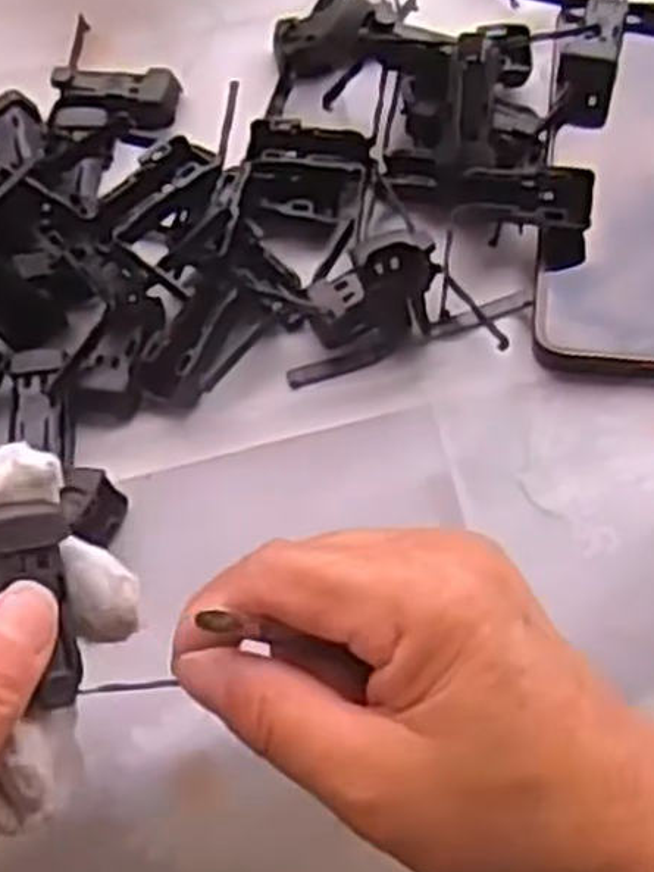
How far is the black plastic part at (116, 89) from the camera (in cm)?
44.1
